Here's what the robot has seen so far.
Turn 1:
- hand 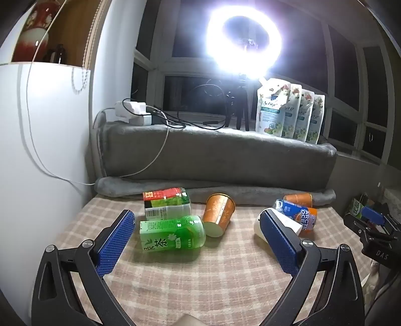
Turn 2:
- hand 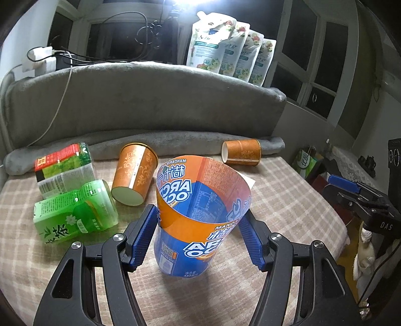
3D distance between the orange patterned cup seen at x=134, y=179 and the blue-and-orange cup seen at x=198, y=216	11.2cm
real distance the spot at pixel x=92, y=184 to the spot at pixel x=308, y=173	82.3cm
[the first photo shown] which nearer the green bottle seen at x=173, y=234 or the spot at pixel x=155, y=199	the green bottle seen at x=173, y=234
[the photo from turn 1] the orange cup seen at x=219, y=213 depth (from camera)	31.0cm
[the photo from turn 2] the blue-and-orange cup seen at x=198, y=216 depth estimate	13.7cm
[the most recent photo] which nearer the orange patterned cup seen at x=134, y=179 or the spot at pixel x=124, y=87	the orange patterned cup seen at x=134, y=179
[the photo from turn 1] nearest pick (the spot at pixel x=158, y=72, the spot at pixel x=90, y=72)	the spot at pixel x=90, y=72
